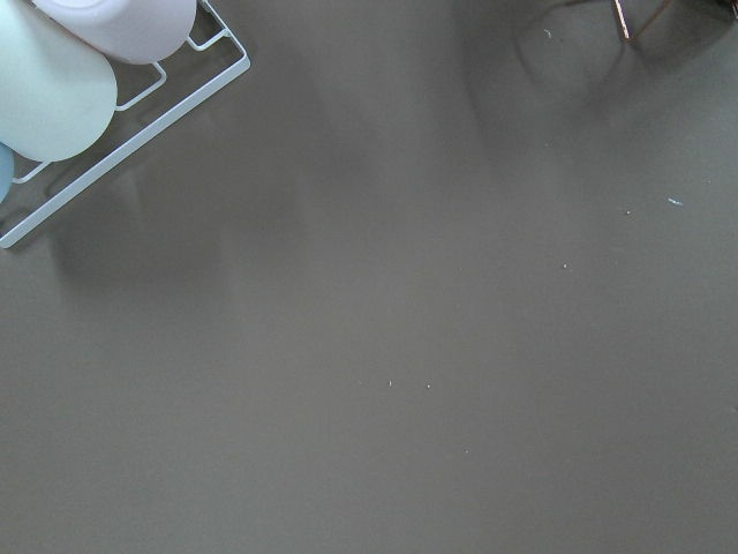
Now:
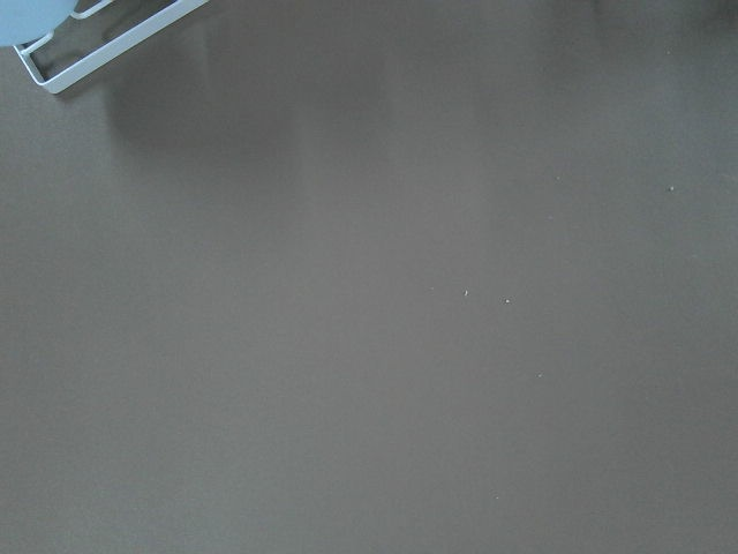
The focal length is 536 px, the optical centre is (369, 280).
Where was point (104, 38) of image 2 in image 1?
[46, 195]
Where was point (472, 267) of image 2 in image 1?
[393, 359]
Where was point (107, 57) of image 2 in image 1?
[50, 210]
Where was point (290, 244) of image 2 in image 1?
[226, 357]
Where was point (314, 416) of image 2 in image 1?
[263, 514]
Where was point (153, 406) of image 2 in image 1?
[116, 522]
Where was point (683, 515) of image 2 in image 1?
out of view
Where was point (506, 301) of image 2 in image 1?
[428, 387]
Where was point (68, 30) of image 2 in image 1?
[13, 193]
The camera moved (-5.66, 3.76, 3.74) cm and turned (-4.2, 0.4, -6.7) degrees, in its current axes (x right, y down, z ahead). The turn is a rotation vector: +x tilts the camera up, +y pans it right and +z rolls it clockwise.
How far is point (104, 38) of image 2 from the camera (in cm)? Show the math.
Same point in image 1: (46, 195)
Lens distortion: small
Corrected for the turn = (46, 195) rotated by (4.2, -0.4, 6.7) degrees = (50, 115)
Shift in y = 115 - 38 = 77 px
Pixels from centre = 115 - 280 = -165 px
Depth = (focal length * move down - pixels from centre * move ahead) / shift = (536 * 3.76 - (-165) * 3.74) / 77 = (2015.36 - (-617.1)) / 77 = 2632.46 / 77 = 34.2 cm
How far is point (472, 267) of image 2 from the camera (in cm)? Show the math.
Same point in image 1: (393, 359)
Lens distortion: small
Corrected for the turn = (393, 359) rotated by (4.2, -0.4, 6.7) degrees = (382, 321)
Shift in x = 382 - 472 = -90 px
Pixels from centre = 382 - 369 = 13 px
Depth = (focal length * move right - pixels from centre * move ahead) / shift = (536 * (-5.66) - 13 * 3.74) / (-90) = (-3033.76 - 48.62) / (-90) = -3082.38 / (-90) = 34.2 cm
